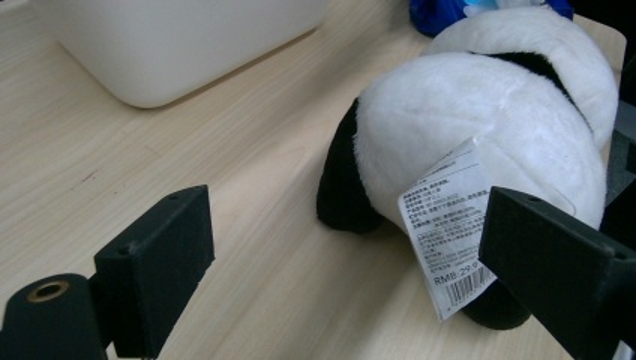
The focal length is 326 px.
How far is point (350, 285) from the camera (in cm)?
21.3
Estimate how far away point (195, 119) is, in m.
0.278
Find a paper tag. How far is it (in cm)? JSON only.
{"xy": [444, 225], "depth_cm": 12.7}
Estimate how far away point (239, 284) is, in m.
0.206
